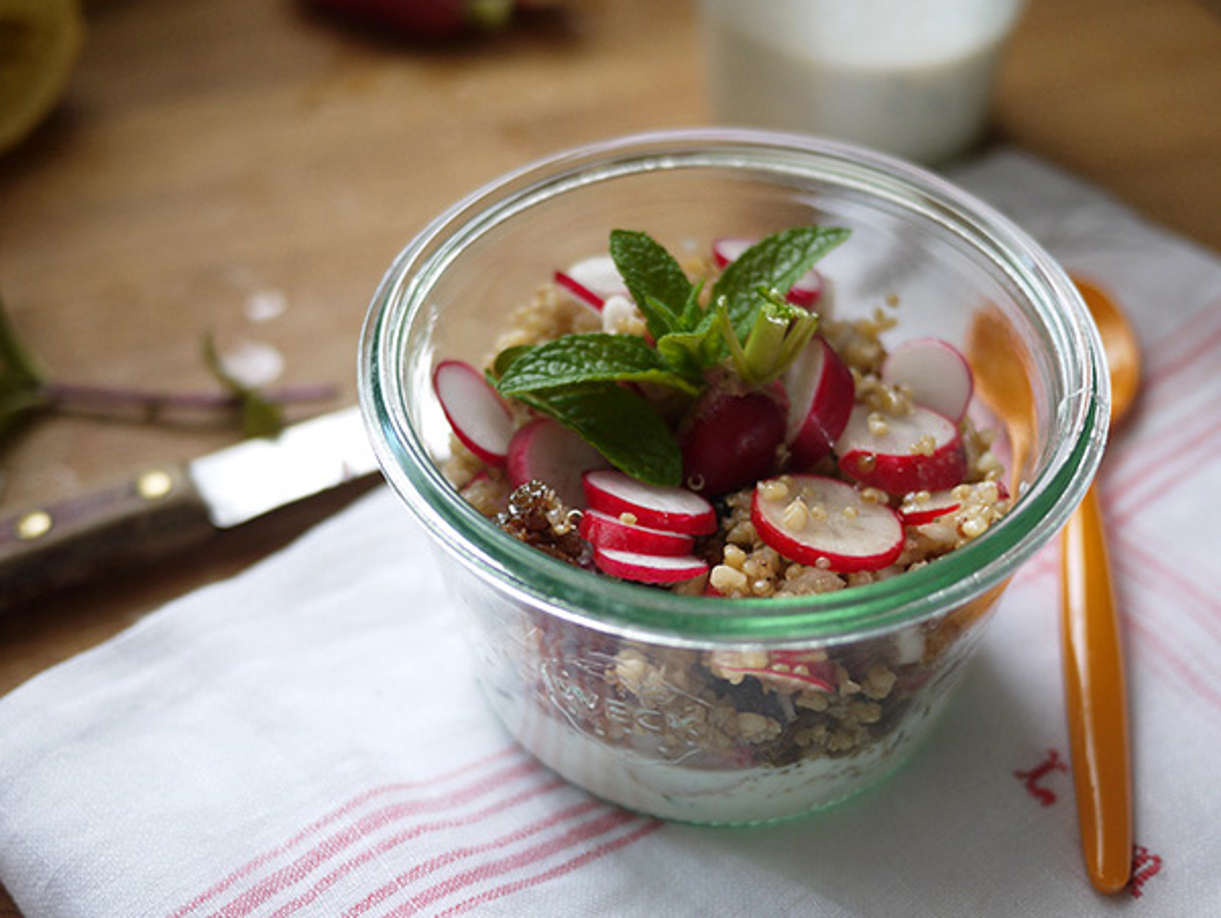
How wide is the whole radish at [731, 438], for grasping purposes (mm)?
20 mm or so.
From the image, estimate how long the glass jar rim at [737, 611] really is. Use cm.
It comes to about 10.4 cm.
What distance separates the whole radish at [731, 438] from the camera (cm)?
The depth is 28.6 cm.
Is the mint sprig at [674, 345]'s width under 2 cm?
no
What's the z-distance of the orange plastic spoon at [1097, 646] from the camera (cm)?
It's roughly 31.2 cm from the lens.
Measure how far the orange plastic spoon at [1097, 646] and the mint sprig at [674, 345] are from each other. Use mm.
I'd say 87 mm.
